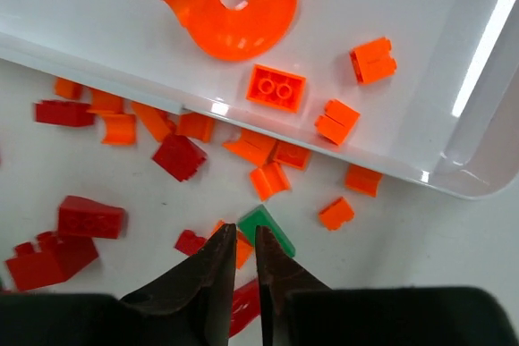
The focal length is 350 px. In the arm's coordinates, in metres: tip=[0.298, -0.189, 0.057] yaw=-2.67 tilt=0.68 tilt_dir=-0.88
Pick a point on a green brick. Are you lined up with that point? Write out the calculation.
Green brick: at (259, 216)
Where the gripper would land if it went straight down: (257, 209)
Offset right in the picture ≈ 0.001 m
Offset up in the picture ≈ -0.003 m
Picture right, in the arm's axes = (cos(yaw), sin(yaw)) = (cos(-2.67), sin(-2.67)) = (-0.891, -0.454)
Picture up, in the arm's axes = (-sin(yaw), cos(yaw)) = (0.454, -0.891)
Move = offset right × picture right + offset up × picture up = 0.001 × (-0.891, -0.454) + (-0.003) × (0.454, -0.891) = (-0.002, 0.002) m
Target = tip + move = (0.298, -0.189) + (-0.002, 0.002) = (0.296, -0.187) m
Length of the move = √((-0.002)² + 0.002²) = 0.003 m
Lined up (within 0.02 m)? 0.003 < 0.02, so yes
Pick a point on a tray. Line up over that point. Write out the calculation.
Tray: at (96, 30)
Where the gripper would land if it went straight down: (257, 209)
Offset right in the picture ≈ -0.078 m
Offset up in the picture ≈ 0.090 m
Picture right, in the arm's axes = (cos(yaw), sin(yaw)) = (cos(-2.67), sin(-2.67)) = (-0.891, -0.454)
Picture up, in the arm's axes = (-sin(yaw), cos(yaw)) = (0.454, -0.891)
Move = offset right × picture right + offset up × picture up = -0.078 × (-0.891, -0.454) + 0.090 × (0.454, -0.891) = (0.110, -0.045) m
Target = tip + move = (0.298, -0.189) + (0.110, -0.045) = (0.408, -0.234) m
Length of the move = √(0.110² + (-0.045)²) = 0.119 m
Lined up to begin with (within 0.02 m)? 0.119 ≥ 0.02, so no
